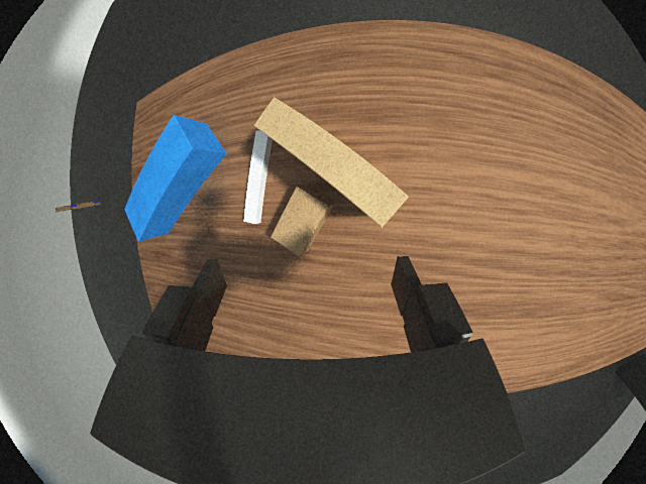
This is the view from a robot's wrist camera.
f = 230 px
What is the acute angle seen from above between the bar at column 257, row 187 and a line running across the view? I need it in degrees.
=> Approx. 80°
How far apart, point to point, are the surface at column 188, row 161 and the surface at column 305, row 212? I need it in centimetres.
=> Approx. 18 cm
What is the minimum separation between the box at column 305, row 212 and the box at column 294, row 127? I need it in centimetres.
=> Approx. 3 cm
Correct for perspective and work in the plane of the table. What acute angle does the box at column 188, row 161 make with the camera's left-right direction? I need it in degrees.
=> Approx. 38°
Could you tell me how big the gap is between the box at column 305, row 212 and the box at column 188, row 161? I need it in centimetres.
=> Approx. 14 cm
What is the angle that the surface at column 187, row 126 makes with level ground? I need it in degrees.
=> Approx. 89°
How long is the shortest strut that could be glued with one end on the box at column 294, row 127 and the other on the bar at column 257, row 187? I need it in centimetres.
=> Approx. 3 cm
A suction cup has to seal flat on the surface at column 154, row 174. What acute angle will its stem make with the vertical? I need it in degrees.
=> Approx. 0°
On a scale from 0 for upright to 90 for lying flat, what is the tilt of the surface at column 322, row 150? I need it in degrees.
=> Approx. 90°
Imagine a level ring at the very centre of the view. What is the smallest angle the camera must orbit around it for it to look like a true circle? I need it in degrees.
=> Approx. 20°
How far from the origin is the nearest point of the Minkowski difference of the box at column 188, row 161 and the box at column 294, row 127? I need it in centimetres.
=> Approx. 11 cm
